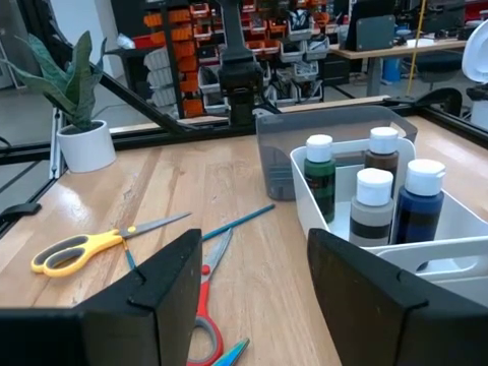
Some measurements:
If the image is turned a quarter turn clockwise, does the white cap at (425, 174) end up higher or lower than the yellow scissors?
Lower
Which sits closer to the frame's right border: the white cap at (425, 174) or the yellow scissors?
The white cap
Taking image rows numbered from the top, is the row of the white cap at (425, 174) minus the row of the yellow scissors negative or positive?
Negative
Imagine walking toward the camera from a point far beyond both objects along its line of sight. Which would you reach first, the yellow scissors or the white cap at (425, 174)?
The yellow scissors
